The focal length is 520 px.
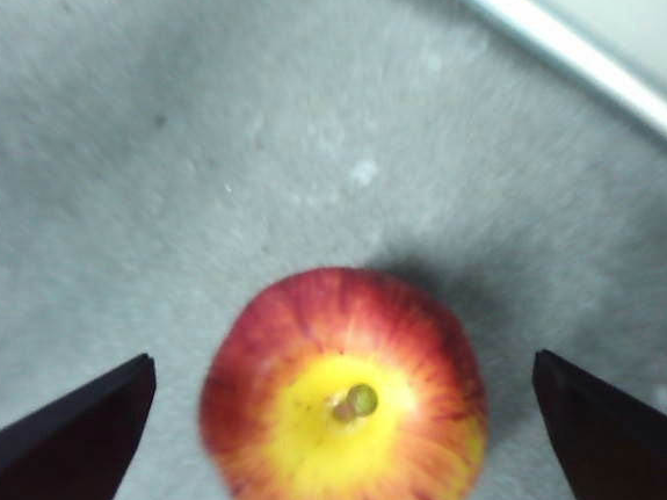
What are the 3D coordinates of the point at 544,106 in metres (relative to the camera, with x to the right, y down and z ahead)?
(0.075, -0.051, 0.184)

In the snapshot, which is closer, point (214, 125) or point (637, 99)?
point (637, 99)

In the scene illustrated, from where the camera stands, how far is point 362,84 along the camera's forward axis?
0.20 meters

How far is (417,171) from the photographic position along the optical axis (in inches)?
7.30

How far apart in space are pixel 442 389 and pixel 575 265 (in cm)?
8.5

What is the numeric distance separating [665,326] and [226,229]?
14.9cm

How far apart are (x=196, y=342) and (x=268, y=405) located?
3.02 inches

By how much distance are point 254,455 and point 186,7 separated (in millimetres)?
180

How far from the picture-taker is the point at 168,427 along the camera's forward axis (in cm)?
17.9

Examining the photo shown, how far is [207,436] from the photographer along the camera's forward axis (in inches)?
4.74

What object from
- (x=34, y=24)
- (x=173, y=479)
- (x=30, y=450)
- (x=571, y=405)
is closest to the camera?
(x=30, y=450)

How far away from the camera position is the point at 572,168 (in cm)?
17.8

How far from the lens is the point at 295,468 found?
0.366 ft

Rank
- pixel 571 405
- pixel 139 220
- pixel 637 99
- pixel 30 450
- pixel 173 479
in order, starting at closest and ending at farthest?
pixel 30 450
pixel 571 405
pixel 637 99
pixel 173 479
pixel 139 220

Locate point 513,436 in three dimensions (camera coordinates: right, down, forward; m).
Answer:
(0.056, 0.058, 0.163)

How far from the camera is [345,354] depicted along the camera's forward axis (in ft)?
0.38

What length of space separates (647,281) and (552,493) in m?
0.07

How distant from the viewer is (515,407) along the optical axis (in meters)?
0.17

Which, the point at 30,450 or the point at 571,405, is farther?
the point at 571,405

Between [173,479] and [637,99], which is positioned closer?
[637,99]

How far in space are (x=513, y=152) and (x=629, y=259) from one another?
0.169 feet

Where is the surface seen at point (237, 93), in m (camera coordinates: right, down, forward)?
(-0.037, -0.060, 0.202)

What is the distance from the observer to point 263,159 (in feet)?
0.64
